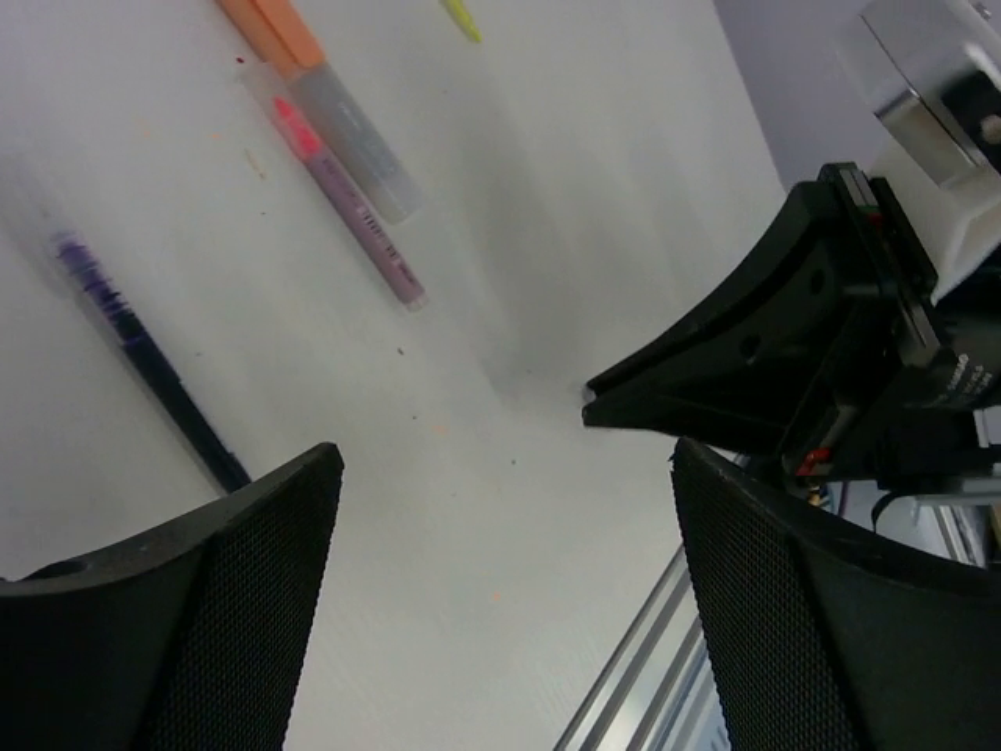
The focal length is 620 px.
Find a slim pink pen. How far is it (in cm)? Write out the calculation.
Pixel: (266, 85)
Endpoints: (255, 71), (420, 307)
Apparent span = sqrt((420 - 255)**2 + (307 - 71)**2) = 288 px
Real span ~ 11.9 cm
Depth = focal length * real span / apparent span = 620 * 11.9 / 288 = 25.6 cm
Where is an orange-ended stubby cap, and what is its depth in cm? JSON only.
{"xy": [269, 24], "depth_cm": 24.7}
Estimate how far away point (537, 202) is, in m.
0.37
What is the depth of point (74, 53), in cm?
20.8
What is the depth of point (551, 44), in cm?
41.0
